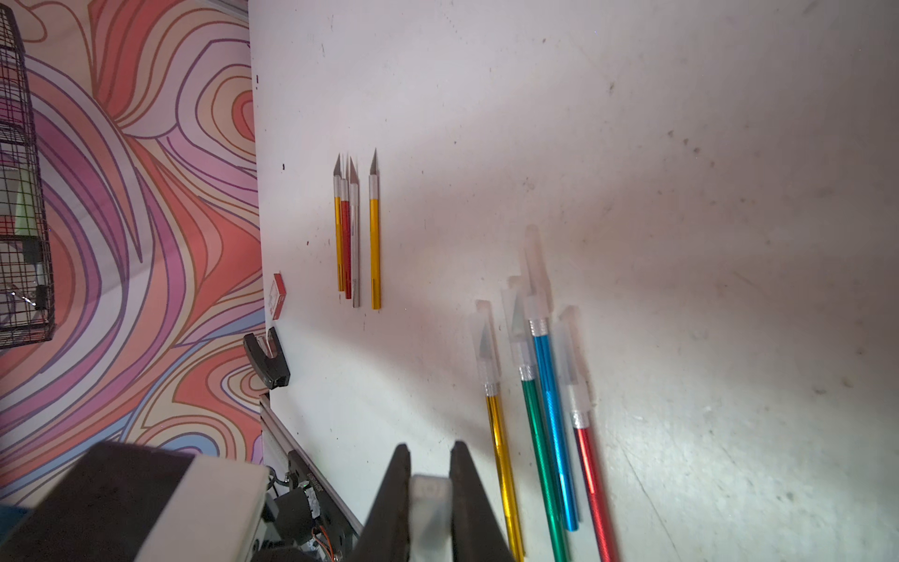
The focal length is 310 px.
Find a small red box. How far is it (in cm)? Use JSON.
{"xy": [276, 293], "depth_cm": 50.6}
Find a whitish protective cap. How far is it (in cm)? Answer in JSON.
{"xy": [479, 321], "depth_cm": 20.6}
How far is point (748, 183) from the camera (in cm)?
11.1
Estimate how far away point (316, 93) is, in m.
0.373
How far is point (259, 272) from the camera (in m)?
0.650
